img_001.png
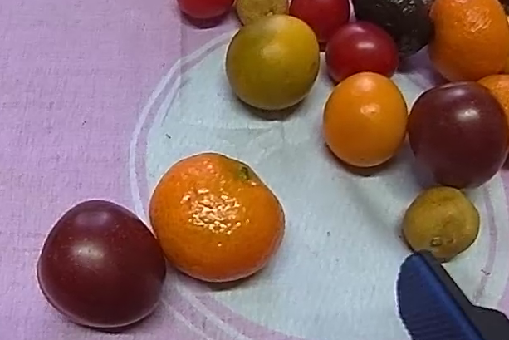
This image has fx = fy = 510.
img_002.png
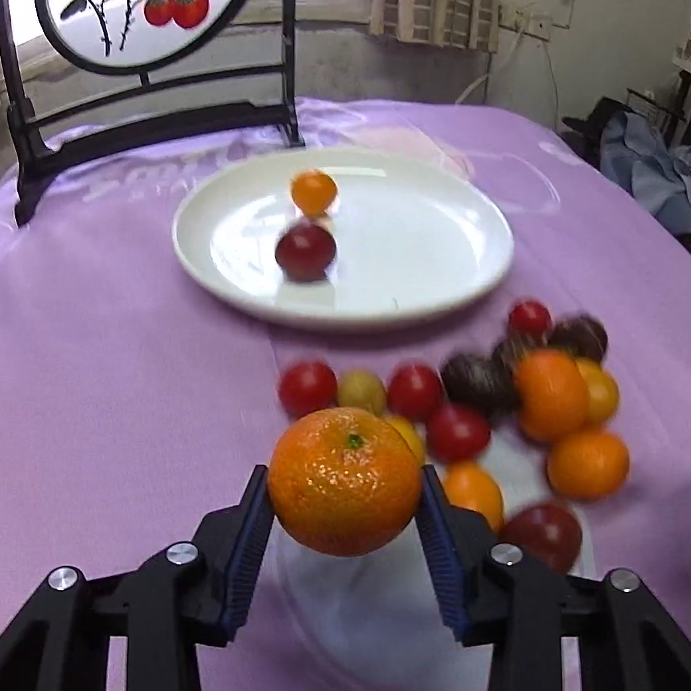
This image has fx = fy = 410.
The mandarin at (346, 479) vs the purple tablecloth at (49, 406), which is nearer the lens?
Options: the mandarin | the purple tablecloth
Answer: the mandarin
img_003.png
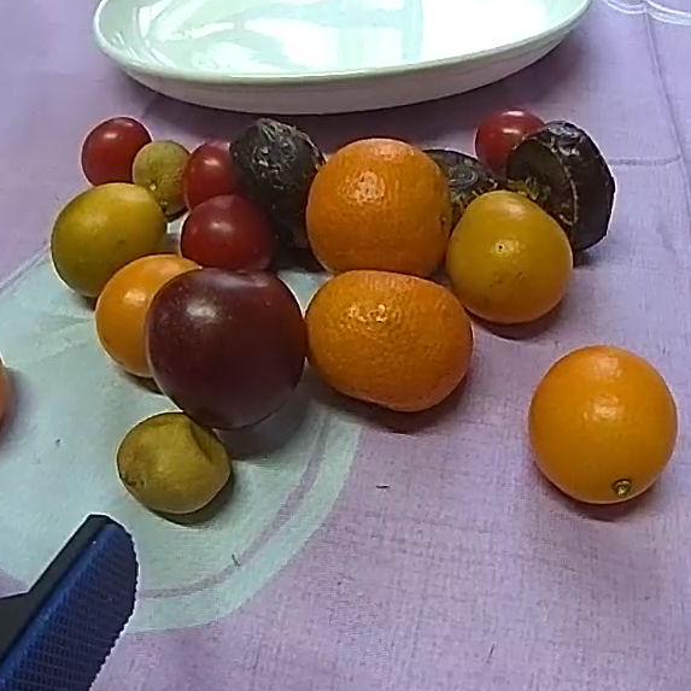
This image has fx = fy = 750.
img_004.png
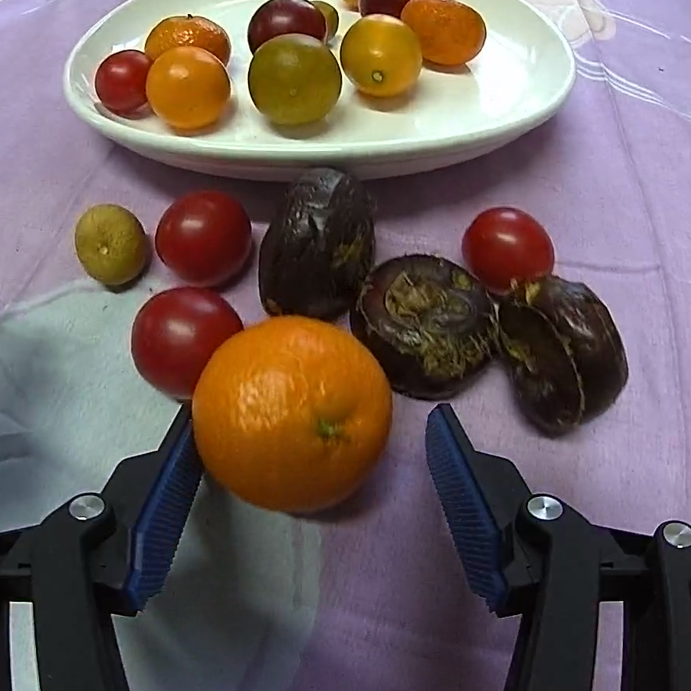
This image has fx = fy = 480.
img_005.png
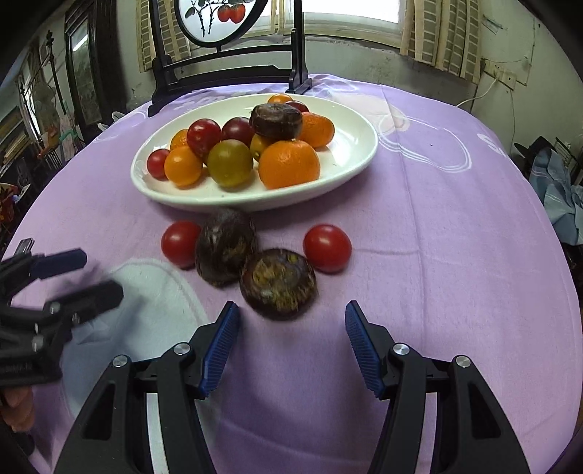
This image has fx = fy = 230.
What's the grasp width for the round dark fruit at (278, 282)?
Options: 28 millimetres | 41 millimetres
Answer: 41 millimetres
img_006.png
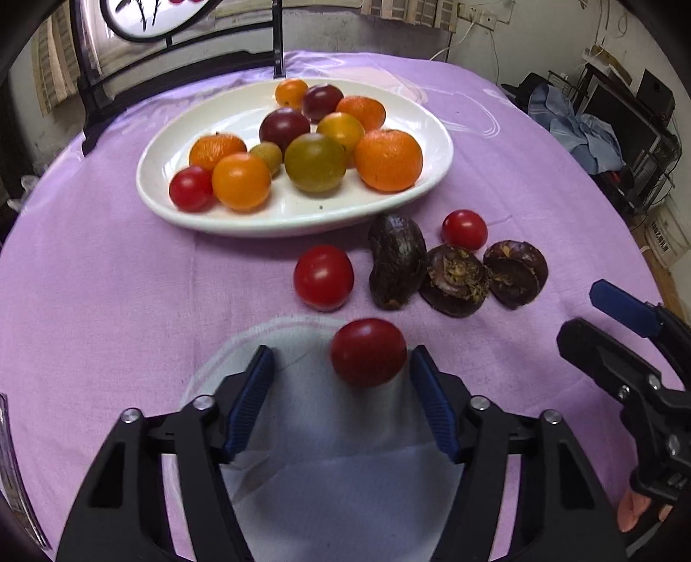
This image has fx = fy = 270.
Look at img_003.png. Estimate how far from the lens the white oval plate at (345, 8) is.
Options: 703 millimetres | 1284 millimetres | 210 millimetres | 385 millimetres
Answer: 385 millimetres
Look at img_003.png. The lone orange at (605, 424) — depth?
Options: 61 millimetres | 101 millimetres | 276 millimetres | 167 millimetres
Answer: 167 millimetres
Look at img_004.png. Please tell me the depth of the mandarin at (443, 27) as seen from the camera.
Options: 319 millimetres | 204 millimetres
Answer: 204 millimetres
